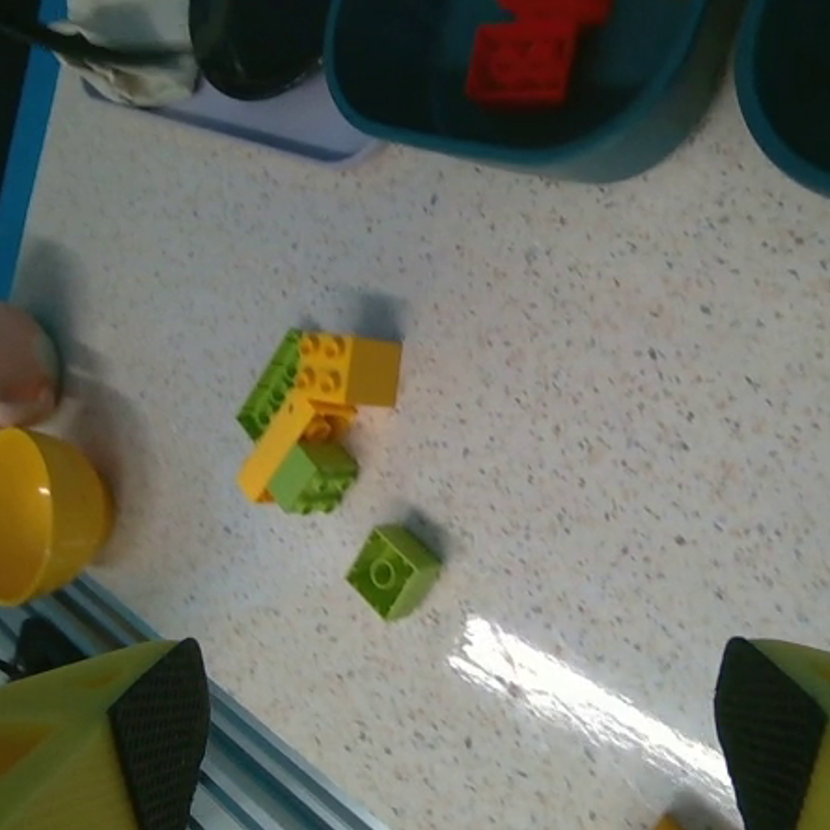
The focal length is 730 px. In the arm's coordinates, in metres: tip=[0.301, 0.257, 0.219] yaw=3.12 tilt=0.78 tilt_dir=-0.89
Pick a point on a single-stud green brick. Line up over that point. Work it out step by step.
Single-stud green brick: at (396, 569)
Where the gripper would land: (765, 548)
Offset right in the picture ≈ -0.155 m
Offset up in the picture ≈ -0.012 m
Picture right, in the arm's axes = (cos(yaw), sin(yaw)) = (cos(3.12), sin(3.12)) = (-1.000, 0.022)
Picture up, in the arm's axes = (-sin(yaw), cos(yaw)) = (-0.022, -1.000)
Move = offset right × picture right + offset up × picture up = -0.155 × (-1.000, 0.022) + (-0.012) × (-0.022, -1.000) = (0.155, 0.009) m
Target = tip + move = (0.301, 0.257) + (0.155, 0.009) = (0.456, 0.266) m
Distance to move = √(0.155² + 0.009²) = 0.155 m
Lined up before moving (within 0.02 m)? 0.155 ≥ 0.02, so no
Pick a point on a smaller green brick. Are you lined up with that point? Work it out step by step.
Smaller green brick: at (271, 388)
Where the gripper would land: (765, 548)
Offset right in the picture ≈ -0.245 m
Offset up in the picture ≈ 0.079 m
Picture right, in the arm's axes = (cos(yaw), sin(yaw)) = (cos(3.12), sin(3.12)) = (-1.000, 0.022)
Picture up, in the arm's axes = (-sin(yaw), cos(yaw)) = (-0.022, -1.000)
Move = offset right × picture right + offset up × picture up = -0.245 × (-1.000, 0.022) + 0.079 × (-0.022, -1.000) = (0.243, -0.084) m
Target = tip + move = (0.301, 0.257) + (0.243, -0.084) = (0.544, 0.173) m
Distance to move = √(0.243² + (-0.084)²) = 0.257 m
Lined up (within 0.02 m)? 0.257 ≥ 0.02, so no
